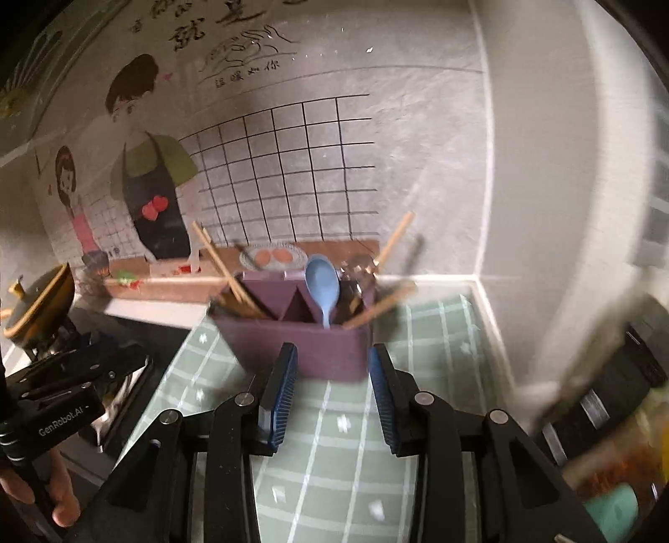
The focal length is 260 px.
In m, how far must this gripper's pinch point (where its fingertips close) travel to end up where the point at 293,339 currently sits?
0.140

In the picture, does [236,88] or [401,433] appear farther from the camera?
[236,88]

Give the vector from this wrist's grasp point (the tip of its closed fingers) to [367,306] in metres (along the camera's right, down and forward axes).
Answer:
(0.033, -0.013, 0.127)

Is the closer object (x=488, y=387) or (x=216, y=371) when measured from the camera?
(x=488, y=387)

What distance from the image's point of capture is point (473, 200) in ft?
0.931

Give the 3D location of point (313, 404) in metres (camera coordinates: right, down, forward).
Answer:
(-0.023, 0.143, 0.278)

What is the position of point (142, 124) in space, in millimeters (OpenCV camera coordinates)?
(-321, -268, 278)

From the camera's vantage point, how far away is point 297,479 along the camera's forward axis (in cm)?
20.4

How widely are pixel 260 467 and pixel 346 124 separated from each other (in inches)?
15.69

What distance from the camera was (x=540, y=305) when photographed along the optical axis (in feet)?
0.547

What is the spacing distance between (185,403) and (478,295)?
43.3 cm

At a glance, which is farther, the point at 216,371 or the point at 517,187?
the point at 216,371

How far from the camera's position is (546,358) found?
0.160 metres

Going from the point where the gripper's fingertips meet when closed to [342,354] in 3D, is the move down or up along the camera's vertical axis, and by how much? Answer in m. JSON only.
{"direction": "down", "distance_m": 0.038}

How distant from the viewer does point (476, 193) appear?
0.277 metres

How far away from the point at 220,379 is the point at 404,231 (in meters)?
0.327

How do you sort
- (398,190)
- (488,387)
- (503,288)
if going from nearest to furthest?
1. (488,387)
2. (503,288)
3. (398,190)

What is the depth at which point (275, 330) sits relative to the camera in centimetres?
25.6

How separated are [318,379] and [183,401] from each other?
19.7 centimetres

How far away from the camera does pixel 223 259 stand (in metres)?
0.413

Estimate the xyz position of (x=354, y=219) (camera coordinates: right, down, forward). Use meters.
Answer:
(0.028, -0.085, 0.334)

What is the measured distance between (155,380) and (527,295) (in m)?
0.502

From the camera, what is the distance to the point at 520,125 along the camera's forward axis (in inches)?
6.19

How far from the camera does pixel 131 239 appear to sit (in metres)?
0.432

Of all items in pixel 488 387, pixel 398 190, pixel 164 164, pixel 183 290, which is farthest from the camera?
pixel 183 290

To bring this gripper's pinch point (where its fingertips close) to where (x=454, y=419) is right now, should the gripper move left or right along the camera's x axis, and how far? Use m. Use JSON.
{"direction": "right", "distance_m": 0.036}

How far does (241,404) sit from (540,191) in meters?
0.248
